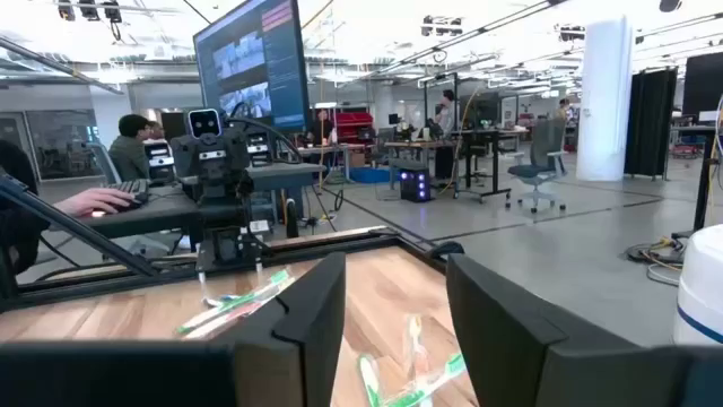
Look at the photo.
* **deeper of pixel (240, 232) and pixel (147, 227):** Pixel (147, 227).
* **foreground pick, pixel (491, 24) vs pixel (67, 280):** Pixel (67, 280).
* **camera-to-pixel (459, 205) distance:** 5.02 meters.
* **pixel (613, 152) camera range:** 5.49 meters.
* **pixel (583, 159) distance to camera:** 5.73 meters.
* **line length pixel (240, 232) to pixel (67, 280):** 0.32 meters.
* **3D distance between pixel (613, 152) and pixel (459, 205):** 2.64 meters.
